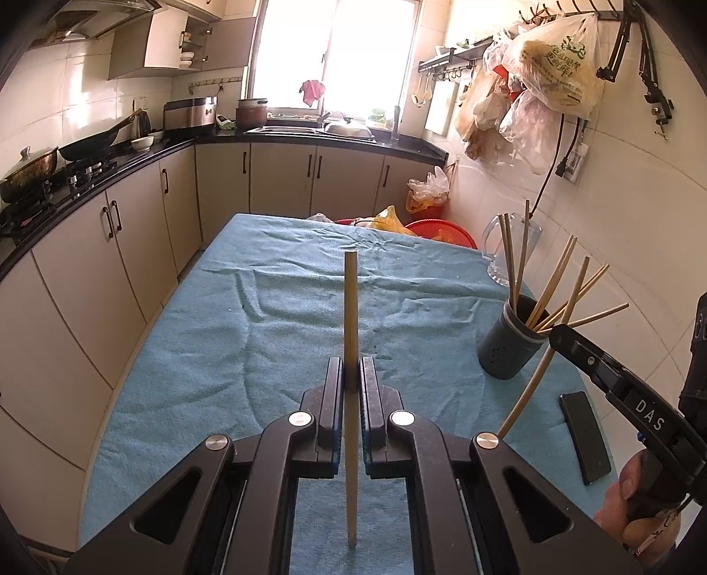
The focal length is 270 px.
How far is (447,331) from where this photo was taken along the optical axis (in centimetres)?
40.1

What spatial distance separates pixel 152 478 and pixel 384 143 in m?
1.67

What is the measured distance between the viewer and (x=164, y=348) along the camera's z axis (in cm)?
27.8

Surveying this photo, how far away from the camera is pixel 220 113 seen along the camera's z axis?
1.48 m

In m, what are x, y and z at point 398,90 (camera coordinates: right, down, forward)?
(0.338, -1.464, 1.524)

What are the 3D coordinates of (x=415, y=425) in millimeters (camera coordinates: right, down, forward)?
(19, 38, 71)

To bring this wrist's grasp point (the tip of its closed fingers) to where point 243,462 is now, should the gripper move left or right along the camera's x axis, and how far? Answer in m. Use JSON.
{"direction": "left", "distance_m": 0.029}

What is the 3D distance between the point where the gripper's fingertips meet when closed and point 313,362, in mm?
198

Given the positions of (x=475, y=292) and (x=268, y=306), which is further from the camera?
(x=475, y=292)

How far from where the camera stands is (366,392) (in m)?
0.09

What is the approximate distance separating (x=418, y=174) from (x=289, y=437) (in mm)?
1544

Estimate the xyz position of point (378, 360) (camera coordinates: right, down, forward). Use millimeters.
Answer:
(33, 83, 337)

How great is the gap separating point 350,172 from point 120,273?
1.24 metres

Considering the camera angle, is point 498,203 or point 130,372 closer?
point 130,372

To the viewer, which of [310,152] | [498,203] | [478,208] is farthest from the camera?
[310,152]

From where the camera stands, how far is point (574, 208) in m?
0.50

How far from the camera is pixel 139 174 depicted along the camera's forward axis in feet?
2.62

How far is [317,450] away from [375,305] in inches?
13.94

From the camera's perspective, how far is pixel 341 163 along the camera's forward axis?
1.35 metres

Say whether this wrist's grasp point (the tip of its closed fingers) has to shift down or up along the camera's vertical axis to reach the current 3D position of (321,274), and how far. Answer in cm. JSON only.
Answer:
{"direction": "up", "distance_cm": 6.8}

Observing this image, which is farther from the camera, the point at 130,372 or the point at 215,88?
the point at 215,88

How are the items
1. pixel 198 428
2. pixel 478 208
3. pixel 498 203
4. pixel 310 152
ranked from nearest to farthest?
pixel 198 428 < pixel 498 203 < pixel 478 208 < pixel 310 152

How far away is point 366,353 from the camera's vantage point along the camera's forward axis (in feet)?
1.12

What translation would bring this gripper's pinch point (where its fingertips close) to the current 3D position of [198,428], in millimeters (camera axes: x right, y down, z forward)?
(-156, 101, 90)

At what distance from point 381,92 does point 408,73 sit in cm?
24.7

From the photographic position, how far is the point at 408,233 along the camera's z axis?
968 mm

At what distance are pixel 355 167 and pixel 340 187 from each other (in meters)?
0.14
